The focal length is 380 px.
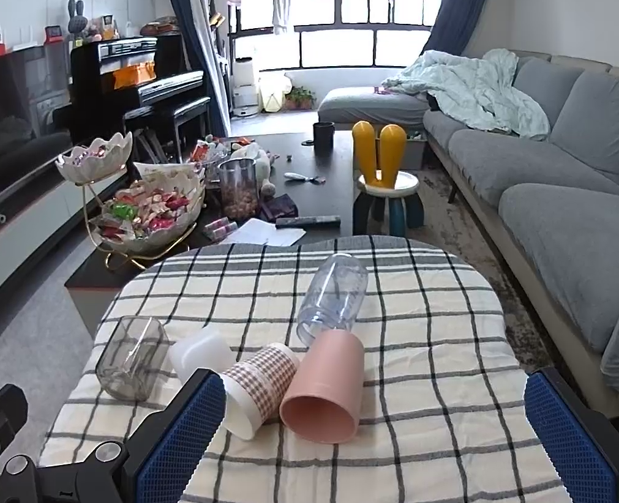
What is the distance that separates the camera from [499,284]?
4.130 ft

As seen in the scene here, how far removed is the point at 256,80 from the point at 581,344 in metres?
4.626

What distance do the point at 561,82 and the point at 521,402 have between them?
2.096 metres

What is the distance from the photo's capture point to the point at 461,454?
30.2cm

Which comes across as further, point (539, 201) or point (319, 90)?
point (319, 90)

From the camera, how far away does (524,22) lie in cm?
235.7

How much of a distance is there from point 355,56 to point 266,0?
135.2 cm

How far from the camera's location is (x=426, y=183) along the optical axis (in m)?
2.145

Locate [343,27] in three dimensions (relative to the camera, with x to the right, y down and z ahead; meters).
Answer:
(0.311, -2.737, 4.029)

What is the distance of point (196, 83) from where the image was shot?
2.971 metres

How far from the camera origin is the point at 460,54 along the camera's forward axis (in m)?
2.861

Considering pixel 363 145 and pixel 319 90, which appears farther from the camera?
pixel 319 90

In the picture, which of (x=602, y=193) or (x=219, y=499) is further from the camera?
(x=602, y=193)

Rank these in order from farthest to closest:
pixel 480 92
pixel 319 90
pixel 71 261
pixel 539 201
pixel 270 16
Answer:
pixel 319 90
pixel 270 16
pixel 480 92
pixel 71 261
pixel 539 201

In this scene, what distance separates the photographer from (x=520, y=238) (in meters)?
0.973

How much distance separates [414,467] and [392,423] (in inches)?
2.16

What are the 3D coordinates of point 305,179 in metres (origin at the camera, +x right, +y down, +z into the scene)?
(-0.017, -0.228, 1.190)

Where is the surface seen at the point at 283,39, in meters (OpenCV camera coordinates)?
(-0.424, -2.635, 4.189)

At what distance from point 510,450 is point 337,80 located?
15.607 ft

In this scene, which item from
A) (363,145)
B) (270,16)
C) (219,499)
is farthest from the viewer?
(270,16)

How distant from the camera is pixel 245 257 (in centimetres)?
63.7

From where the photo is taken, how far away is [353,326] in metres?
0.477

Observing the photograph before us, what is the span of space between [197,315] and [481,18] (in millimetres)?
3480
